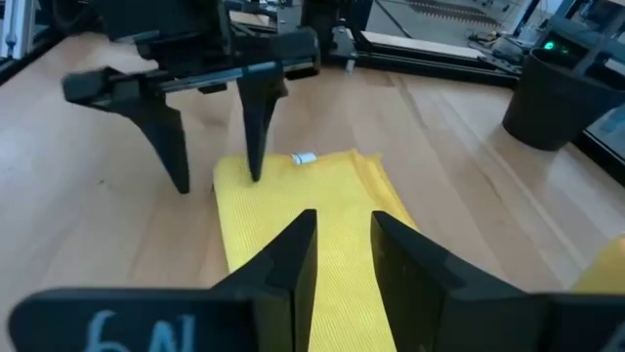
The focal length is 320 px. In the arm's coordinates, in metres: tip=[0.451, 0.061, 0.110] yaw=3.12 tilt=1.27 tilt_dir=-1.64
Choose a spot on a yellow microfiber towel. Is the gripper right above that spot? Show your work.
Yellow microfiber towel: at (339, 185)
Going straight down, the gripper lands: below the picture
Error right in the picture ≈ 0.027 m
Error up in the picture ≈ 0.145 m
Picture right, in the arm's axes = (cos(yaw), sin(yaw)) = (cos(3.12), sin(3.12)) = (-1.000, 0.022)
Picture up, in the arm's axes = (-sin(yaw), cos(yaw)) = (-0.022, -1.000)
Move = error right · picture right + error up · picture up = 0.027 · (-1.000, 0.022) + 0.145 · (-0.022, -1.000) = (-0.030, -0.144) m
Target = tip + move = (0.451, 0.061) + (-0.030, -0.144) = (0.421, -0.083) m
Distance to move = √((-0.030)² + (-0.144)²) = 0.147 m
Lined up (within 0.02 m)? 0.147 ≥ 0.02, so no
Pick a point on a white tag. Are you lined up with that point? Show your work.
White tag: at (303, 157)
Going straight down, the gripper lands: below the picture
Error right in the picture ≈ -0.008 m
Error up in the picture ≈ 0.169 m
Picture right, in the arm's axes = (cos(yaw), sin(yaw)) = (cos(3.12), sin(3.12)) = (-1.000, 0.022)
Picture up, in the arm's axes = (-sin(yaw), cos(yaw)) = (-0.022, -1.000)
Move = error right · picture right + error up · picture up = -0.008 · (-1.000, 0.022) + 0.169 · (-0.022, -1.000) = (0.004, -0.169) m
Target = tip + move = (0.451, 0.061) + (0.004, -0.169) = (0.455, -0.108) m
Distance to move = √(0.004² + (-0.169)²) = 0.169 m
Lined up (within 0.02 m)? 0.169 ≥ 0.02, so no
